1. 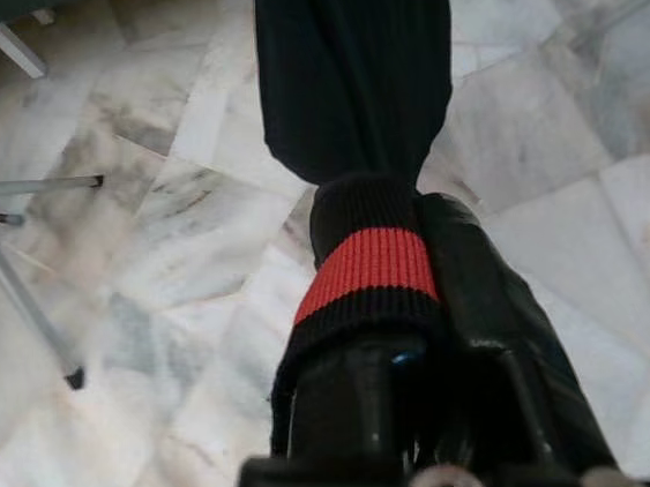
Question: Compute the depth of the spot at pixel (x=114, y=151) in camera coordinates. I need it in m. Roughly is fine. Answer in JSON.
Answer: {"value_m": 1.06}

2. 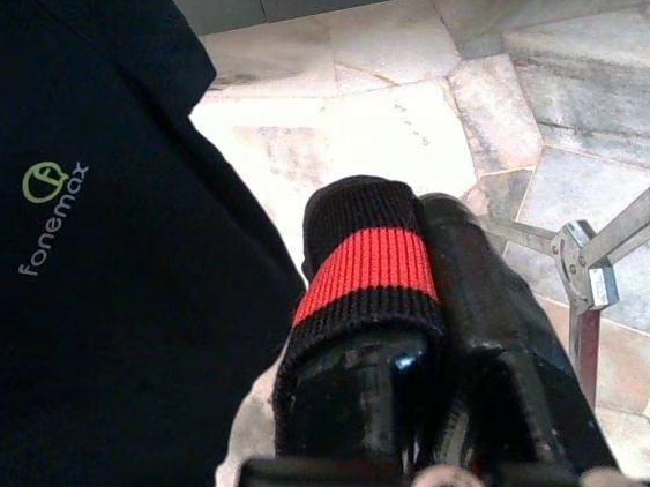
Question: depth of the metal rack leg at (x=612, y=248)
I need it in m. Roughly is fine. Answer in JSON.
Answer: {"value_m": 0.35}

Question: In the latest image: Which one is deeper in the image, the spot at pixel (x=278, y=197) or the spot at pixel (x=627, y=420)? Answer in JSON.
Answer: {"value": "spot at pixel (x=278, y=197)"}

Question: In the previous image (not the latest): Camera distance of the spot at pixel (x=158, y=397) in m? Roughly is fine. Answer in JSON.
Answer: {"value_m": 0.78}

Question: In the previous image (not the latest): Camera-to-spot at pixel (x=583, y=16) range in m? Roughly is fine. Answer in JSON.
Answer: {"value_m": 0.89}

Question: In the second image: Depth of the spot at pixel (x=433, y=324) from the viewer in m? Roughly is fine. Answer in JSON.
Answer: {"value_m": 0.06}

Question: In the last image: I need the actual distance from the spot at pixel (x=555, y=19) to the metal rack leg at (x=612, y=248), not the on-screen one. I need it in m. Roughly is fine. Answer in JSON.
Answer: {"value_m": 0.79}

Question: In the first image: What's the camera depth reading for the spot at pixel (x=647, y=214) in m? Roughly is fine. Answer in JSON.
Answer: {"value_m": 0.71}

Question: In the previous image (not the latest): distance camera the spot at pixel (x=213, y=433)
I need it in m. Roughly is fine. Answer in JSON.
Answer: {"value_m": 0.73}

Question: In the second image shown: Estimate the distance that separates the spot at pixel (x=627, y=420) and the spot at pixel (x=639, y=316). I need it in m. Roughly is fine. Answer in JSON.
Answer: {"value_m": 0.15}

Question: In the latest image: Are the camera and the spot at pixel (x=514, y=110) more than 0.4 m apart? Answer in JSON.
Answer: {"value": true}

